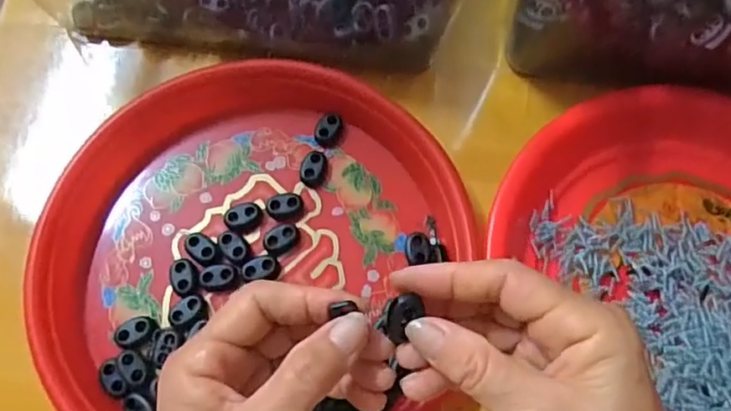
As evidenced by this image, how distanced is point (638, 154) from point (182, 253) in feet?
0.927

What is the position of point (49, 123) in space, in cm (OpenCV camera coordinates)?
(-22.6, -5.8, 42.2)

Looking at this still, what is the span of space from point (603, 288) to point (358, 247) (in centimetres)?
14.3

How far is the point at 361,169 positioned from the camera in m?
0.366

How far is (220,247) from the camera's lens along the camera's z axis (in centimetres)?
34.4

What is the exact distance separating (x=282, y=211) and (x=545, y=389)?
0.632 ft

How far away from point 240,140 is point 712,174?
0.968 ft

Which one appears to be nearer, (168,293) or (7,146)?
(168,293)

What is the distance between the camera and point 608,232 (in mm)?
349

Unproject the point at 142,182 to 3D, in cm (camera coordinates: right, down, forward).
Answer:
(-13.6, -1.4, 35.8)

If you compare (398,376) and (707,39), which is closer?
(398,376)

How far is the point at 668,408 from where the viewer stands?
12.45 inches

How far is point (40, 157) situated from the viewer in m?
0.421

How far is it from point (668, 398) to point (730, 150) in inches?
6.08

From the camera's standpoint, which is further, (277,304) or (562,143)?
(562,143)

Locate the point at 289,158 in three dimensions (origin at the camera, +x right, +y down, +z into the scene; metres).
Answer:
(-0.047, -0.029, 0.369)

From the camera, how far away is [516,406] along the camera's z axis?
0.211 meters

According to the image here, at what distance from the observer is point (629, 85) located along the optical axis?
0.348 m

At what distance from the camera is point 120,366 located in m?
0.323

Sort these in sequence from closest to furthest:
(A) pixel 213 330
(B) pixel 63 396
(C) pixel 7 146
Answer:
(A) pixel 213 330
(B) pixel 63 396
(C) pixel 7 146

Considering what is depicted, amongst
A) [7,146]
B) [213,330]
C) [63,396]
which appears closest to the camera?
[213,330]

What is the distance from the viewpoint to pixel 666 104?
1.151 feet

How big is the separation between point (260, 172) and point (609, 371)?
0.234 metres
